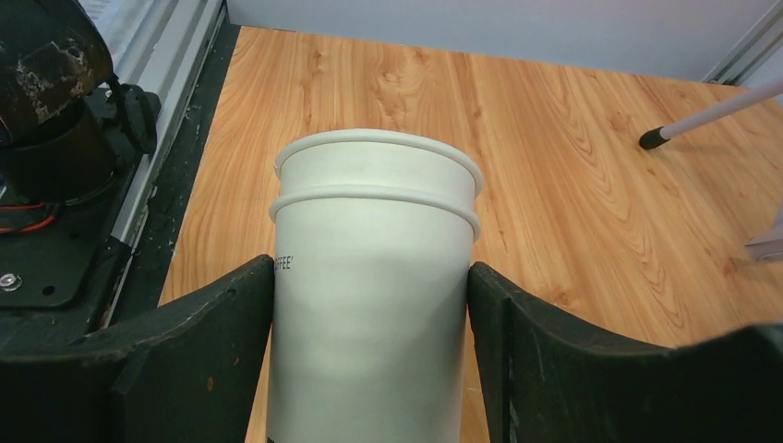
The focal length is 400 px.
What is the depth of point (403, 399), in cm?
11.1
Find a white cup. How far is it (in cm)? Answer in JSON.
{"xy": [376, 221], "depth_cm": 11.4}
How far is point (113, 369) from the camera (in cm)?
6.1
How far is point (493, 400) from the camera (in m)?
0.112
